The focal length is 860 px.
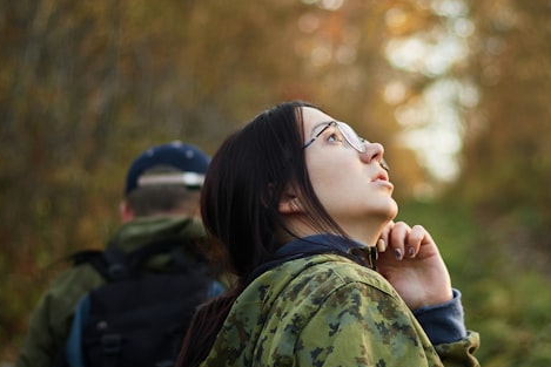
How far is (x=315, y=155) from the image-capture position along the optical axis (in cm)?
194

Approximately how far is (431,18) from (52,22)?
62.4 feet

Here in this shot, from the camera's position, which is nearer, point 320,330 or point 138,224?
point 320,330

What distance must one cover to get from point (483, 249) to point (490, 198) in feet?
23.5

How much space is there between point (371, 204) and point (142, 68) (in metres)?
11.4

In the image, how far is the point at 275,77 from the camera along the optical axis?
744 inches

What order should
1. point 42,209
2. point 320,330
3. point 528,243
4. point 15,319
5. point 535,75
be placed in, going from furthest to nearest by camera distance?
point 535,75 > point 528,243 > point 42,209 > point 15,319 > point 320,330

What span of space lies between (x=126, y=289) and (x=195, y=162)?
0.66 meters

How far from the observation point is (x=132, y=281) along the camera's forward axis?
119 inches

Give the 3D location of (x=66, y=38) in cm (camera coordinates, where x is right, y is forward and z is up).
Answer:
(-221, 944, 155)

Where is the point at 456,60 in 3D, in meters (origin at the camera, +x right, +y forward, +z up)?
(5.53, 25.83, 3.78)

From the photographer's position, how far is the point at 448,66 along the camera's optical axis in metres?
27.3

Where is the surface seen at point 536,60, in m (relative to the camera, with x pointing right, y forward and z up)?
(5.56, 17.85, 2.64)

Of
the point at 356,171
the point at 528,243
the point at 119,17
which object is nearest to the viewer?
the point at 356,171

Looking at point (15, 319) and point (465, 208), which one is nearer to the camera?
point (15, 319)

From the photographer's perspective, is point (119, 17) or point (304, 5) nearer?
point (119, 17)

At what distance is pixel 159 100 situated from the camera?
1402 cm

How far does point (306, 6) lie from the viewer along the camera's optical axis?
18.5m

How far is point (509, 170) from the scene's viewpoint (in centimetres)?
1994

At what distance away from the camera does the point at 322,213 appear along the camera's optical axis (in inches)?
74.9

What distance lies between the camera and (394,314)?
1.65 m

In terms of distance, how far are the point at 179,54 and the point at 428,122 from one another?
2560cm

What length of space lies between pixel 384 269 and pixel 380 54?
32038mm
